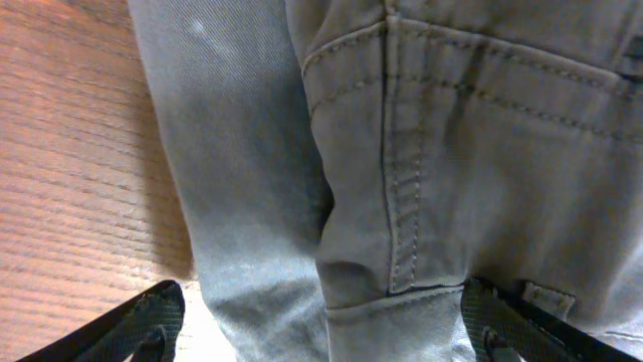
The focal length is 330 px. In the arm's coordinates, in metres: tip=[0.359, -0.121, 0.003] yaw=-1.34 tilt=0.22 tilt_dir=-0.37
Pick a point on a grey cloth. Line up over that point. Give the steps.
Grey cloth: at (469, 105)
Going straight down, the gripper lands at: (320, 296)
Offset right in the picture ≈ 0.037 m
Offset up in the picture ≈ 0.055 m
Picture right, in the arm's axes = (cos(yaw), sin(yaw)) = (cos(-1.34), sin(-1.34)) = (0.229, -0.973)
Picture up, in the arm's axes = (-sin(yaw), cos(yaw)) = (0.973, 0.229)
Move = offset right × picture right + offset up × picture up = 0.037 × (0.229, -0.973) + 0.055 × (0.973, 0.229) = (0.062, -0.023) m
Target = tip + move = (0.359, -0.121) + (0.062, -0.023) = (0.421, -0.144) m
Distance to move = √(0.062² + (-0.023)²) = 0.066 m
Lined up already (within 0.02 m)? 0.066 ≥ 0.02, so no
